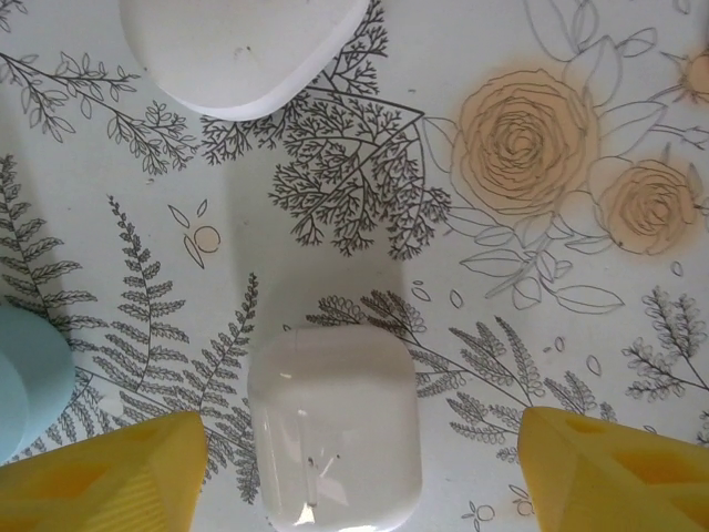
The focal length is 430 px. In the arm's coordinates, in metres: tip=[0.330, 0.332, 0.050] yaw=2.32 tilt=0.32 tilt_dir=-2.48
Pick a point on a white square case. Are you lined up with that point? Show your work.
White square case: at (336, 427)
Where the gripper would land: (360, 405)
Error right in the image ≈ -0.005 m
Error up in the image ≈ -0.006 m
Image right, in the arm's axes = (cos(yaw), sin(yaw)) = (cos(2.32), sin(2.32)) = (-0.681, 0.732)
Image up, in the arm's axes = (-sin(yaw), cos(yaw)) = (-0.732, -0.681)
Move = error right × image right + error up × image up = -0.005 × (-0.681, 0.732) + (-0.006) × (-0.732, -0.681) = (0.008, 0.000) m
Target = tip + move = (0.330, 0.332) + (0.008, 0.000) = (0.338, 0.332) m
Length of the move = √(0.008² + 0.000²) = 0.008 m
Lined up (within 0.02 m)? 0.008 < 0.02, so yes
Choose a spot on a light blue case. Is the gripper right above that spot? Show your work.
Light blue case: at (28, 377)
Where the gripper would land: (360, 405)
Error right in the image ≈ -0.080 m
Error up in the image ≈ 0.008 m
Image right, in the arm's axes = (cos(yaw), sin(yaw)) = (cos(2.32), sin(2.32)) = (-0.681, 0.732)
Image up, in the arm's axes = (-sin(yaw), cos(yaw)) = (-0.732, -0.681)
Move = error right × image right + error up × image up = -0.080 × (-0.681, 0.732) + 0.008 × (-0.732, -0.681) = (0.049, -0.064) m
Target = tip + move = (0.330, 0.332) + (0.049, -0.064) = (0.379, 0.268) m
Length of the move = √(0.049² + (-0.064)²) = 0.081 m
Lined up (within 0.02 m)? 0.081 ≥ 0.02, so no
